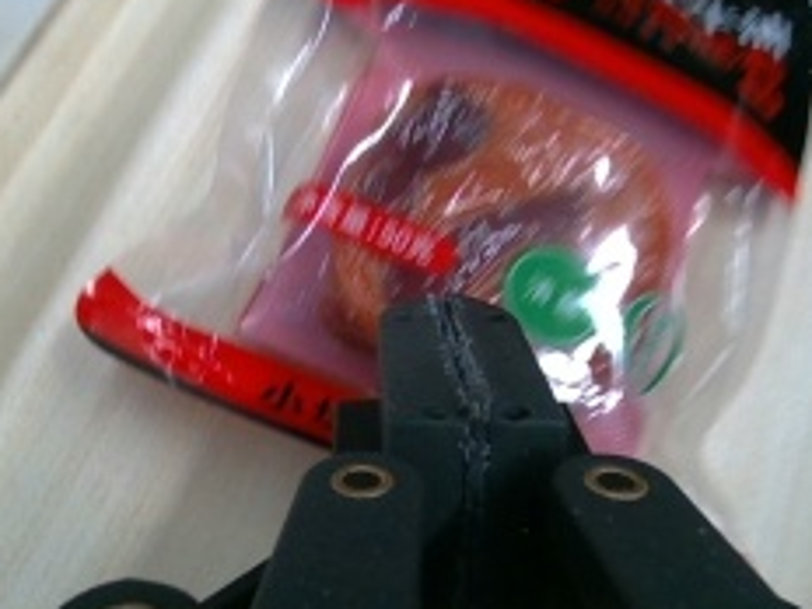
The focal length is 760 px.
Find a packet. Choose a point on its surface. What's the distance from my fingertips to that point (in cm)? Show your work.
Where the fingertips would meet: pixel (439, 362), depth ≈ 11.4 cm
Packet: pixel (491, 173), depth ≈ 12.9 cm
Forward = object depth − fingertip depth = 12.9 − 11.4 = 1.5 cm
Right of the fingertips ≈ 1.0 cm
Down from the fingertips ≈ -3.1 cm
Distance = √(forward² + right² + down²) = √(1.5² + 1.0² + (-3.1)²) = 3.6 cm
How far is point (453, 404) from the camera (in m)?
0.080
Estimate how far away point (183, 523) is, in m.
0.129
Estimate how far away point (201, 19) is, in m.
0.161
